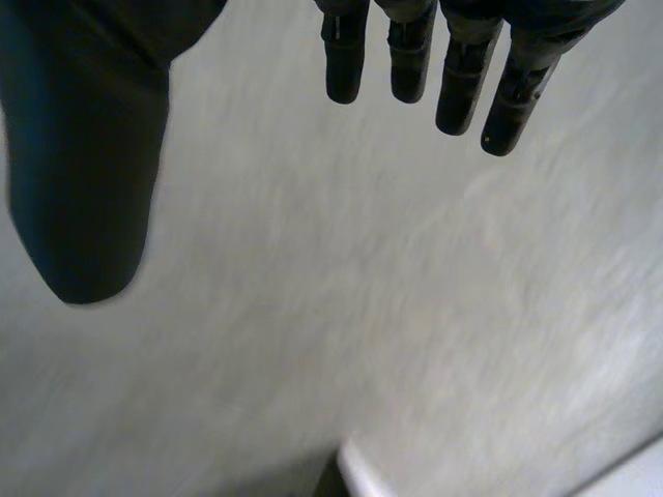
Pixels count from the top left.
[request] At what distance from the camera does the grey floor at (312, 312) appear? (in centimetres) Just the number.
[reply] 84.5
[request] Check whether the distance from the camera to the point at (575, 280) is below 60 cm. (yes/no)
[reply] No
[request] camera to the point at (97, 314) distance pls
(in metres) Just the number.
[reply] 0.701
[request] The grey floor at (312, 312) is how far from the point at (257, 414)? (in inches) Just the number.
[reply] 11.3
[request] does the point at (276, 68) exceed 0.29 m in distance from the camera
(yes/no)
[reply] Yes
